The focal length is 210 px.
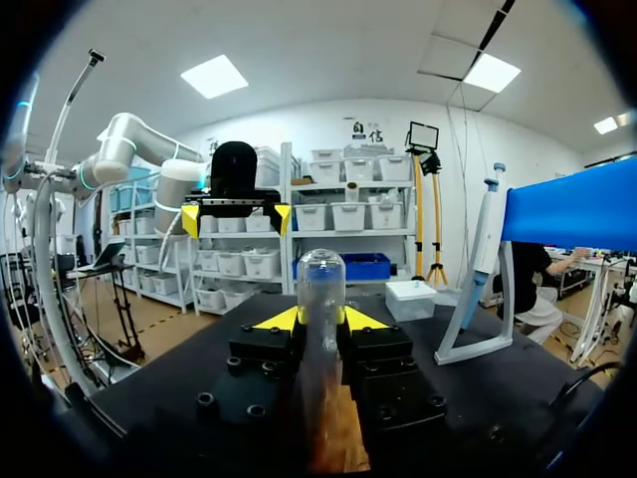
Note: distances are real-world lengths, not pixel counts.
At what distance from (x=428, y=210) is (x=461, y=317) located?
2158mm

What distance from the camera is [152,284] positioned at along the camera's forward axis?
223.6 cm

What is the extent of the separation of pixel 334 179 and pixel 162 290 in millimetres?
2636

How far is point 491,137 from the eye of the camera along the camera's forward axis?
2.018 metres

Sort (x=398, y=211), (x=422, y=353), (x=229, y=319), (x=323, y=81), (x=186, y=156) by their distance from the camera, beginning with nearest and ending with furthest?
1. (x=422, y=353)
2. (x=229, y=319)
3. (x=186, y=156)
4. (x=398, y=211)
5. (x=323, y=81)

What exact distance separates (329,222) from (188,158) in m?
1.432

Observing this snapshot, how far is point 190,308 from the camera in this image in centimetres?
219.8

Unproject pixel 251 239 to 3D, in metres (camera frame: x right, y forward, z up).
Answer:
(-0.828, 2.342, -0.081)

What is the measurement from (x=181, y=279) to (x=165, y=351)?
1.110m

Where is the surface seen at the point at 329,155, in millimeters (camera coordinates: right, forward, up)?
(68, 1916, 731)

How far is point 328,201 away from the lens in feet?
7.248

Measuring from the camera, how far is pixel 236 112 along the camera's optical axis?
2436mm

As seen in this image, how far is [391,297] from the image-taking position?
490 mm

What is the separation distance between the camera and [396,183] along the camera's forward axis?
172.0 cm

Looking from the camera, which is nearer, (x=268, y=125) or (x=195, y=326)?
(x=195, y=326)

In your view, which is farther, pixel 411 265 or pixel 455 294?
pixel 411 265

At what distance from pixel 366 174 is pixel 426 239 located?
1.009 meters

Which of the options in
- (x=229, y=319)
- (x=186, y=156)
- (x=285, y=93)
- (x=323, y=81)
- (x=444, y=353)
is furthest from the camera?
(x=285, y=93)

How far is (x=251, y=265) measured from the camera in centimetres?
180.7

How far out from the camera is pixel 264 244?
2.301 metres

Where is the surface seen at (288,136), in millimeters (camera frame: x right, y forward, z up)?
(-432, 2413, 1192)

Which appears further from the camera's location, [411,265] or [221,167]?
[411,265]

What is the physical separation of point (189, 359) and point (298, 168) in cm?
223.8
